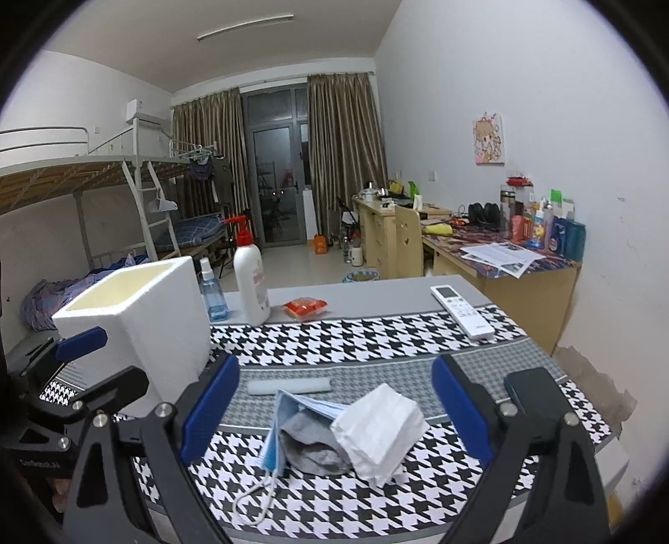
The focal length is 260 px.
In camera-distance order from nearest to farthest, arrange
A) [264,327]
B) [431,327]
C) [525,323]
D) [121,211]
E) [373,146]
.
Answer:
[431,327] → [264,327] → [525,323] → [121,211] → [373,146]

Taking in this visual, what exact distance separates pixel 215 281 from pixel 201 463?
34.8cm

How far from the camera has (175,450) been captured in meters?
0.052

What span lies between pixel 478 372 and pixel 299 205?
3928 millimetres

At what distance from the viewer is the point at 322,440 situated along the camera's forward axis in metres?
0.195

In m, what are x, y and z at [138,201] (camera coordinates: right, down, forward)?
(-1.494, -0.635, 1.448)

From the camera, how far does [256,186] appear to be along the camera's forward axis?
3731 mm

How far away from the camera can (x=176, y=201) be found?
346.0cm

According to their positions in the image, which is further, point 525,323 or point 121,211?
point 121,211

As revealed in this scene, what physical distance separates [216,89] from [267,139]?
1.335 meters

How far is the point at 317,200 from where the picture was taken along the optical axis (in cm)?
368.5

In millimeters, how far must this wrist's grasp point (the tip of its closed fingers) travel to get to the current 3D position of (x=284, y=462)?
150

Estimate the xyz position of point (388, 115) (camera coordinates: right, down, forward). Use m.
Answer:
(0.733, -2.317, 2.895)

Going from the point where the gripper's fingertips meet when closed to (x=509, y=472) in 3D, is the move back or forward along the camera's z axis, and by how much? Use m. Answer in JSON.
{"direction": "back", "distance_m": 0.088}

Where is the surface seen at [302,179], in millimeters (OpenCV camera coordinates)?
(-512, -1641, 3748)

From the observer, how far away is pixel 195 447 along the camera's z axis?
0.205ft

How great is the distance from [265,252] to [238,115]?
2.268 metres

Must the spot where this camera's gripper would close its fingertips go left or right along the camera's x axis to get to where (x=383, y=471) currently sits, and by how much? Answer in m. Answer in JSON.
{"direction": "right", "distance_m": 0.037}

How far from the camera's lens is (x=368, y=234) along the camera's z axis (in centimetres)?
261.0

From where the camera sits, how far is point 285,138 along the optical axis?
3494 millimetres

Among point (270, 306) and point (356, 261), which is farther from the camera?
point (356, 261)

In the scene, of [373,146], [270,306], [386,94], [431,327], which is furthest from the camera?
[373,146]

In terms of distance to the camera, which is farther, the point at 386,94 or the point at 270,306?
the point at 386,94

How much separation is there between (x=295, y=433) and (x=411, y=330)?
271mm

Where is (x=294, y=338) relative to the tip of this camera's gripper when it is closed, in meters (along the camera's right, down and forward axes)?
(-0.068, 0.052, 0.289)

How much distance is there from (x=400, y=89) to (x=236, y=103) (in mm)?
2469

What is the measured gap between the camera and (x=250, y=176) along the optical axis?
11.818ft
